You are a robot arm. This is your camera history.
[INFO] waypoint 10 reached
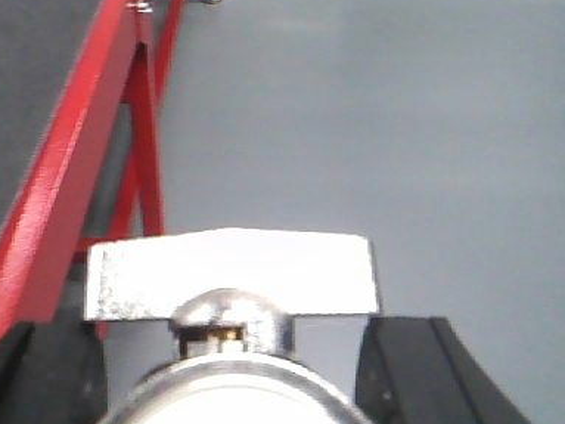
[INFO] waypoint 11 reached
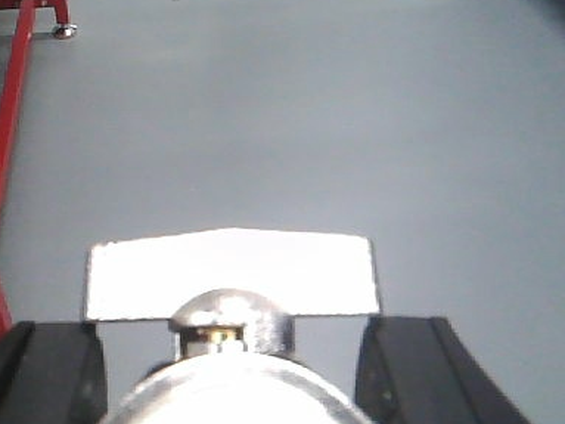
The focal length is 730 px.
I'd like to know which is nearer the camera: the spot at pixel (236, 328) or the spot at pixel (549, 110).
The spot at pixel (236, 328)
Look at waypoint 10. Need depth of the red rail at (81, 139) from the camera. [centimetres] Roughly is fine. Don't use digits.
Seventy-one centimetres
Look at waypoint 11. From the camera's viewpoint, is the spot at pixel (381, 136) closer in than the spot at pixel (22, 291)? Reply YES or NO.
NO
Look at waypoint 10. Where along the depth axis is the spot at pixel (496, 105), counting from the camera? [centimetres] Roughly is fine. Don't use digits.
Two hundred forty-three centimetres
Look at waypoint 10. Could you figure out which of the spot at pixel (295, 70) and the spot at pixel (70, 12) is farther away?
The spot at pixel (295, 70)
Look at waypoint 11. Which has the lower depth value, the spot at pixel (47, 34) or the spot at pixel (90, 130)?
The spot at pixel (90, 130)
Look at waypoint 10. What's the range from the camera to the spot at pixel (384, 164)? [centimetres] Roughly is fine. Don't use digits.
Two hundred sixteen centimetres
